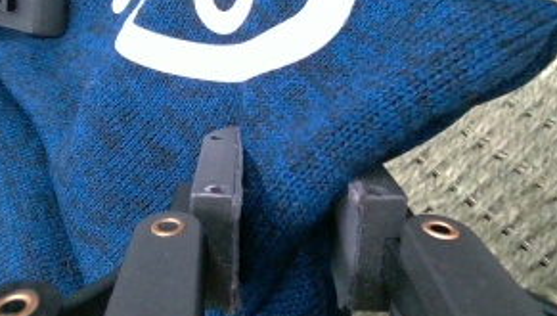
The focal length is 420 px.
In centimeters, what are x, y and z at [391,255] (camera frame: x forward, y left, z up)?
(7.6, -1.9, -1.7)

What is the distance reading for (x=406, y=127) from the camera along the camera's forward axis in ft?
0.263

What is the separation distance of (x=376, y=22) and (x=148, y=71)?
6.8 centimetres

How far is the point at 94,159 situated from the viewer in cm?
11.8

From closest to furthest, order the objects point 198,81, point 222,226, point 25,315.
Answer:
point 25,315, point 222,226, point 198,81

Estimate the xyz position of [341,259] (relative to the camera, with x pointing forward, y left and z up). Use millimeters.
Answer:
(85, -12, -20)

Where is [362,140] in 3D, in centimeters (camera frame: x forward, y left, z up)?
(8.1, -1.6, 0.3)

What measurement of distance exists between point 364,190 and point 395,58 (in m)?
0.026

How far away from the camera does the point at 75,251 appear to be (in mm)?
124

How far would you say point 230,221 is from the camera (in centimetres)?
7.3

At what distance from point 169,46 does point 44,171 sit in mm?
68

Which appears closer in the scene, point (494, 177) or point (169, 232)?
point (169, 232)

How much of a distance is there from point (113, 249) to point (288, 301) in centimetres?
5.2

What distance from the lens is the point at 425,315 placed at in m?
0.065

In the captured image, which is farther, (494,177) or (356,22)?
(494,177)

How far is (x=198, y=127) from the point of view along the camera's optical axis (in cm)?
10.6

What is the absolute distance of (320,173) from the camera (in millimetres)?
82

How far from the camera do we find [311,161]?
82 millimetres

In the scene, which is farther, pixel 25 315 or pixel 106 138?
pixel 106 138

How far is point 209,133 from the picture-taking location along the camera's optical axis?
96 mm

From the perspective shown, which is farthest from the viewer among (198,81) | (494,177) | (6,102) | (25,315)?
(494,177)

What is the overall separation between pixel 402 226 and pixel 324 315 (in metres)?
0.030

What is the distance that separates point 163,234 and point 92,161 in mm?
64
